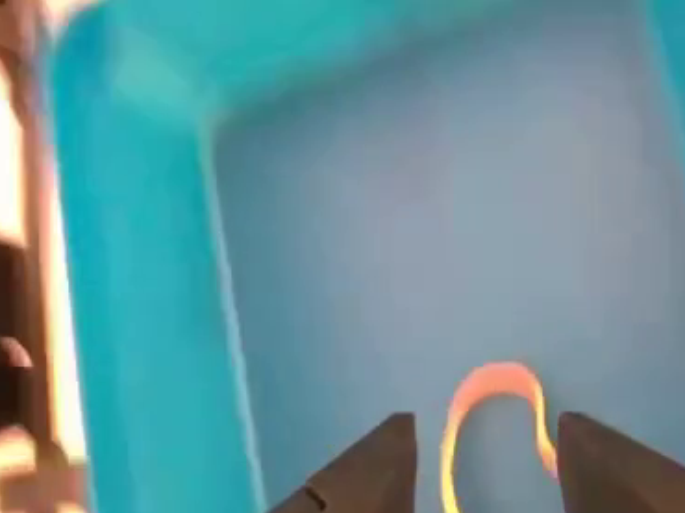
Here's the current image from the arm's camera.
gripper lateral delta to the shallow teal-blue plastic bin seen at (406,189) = Left: 18 mm.
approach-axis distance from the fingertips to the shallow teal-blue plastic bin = 120 mm.
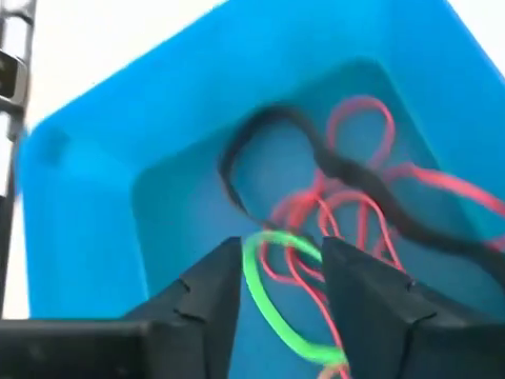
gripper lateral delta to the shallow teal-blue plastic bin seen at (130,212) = Left: 83 mm.
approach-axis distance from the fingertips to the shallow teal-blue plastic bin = 96 mm.
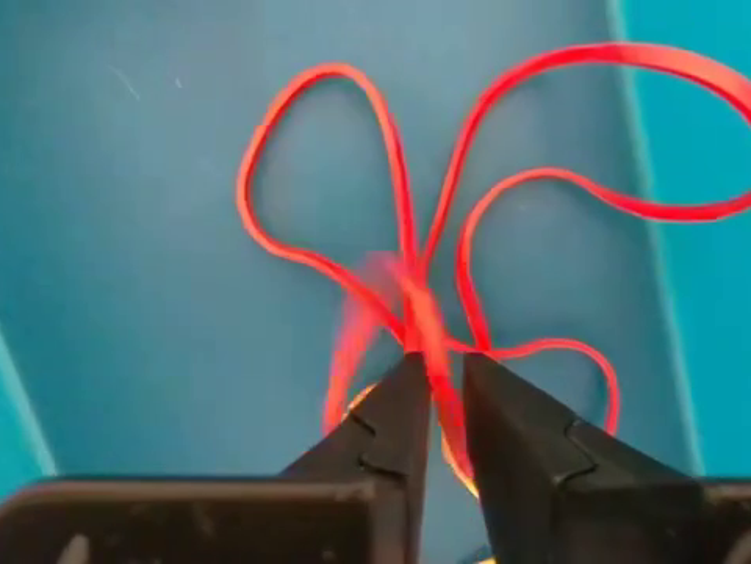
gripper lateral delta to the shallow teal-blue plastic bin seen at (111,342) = Left: 81 mm.
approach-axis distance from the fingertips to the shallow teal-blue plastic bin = 16 mm.
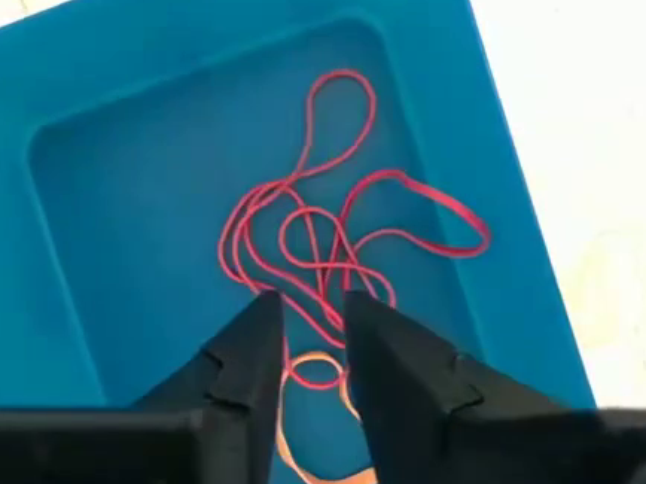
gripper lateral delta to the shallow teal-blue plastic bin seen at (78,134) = Left: 93 mm.
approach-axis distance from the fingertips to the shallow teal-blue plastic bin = 118 mm.
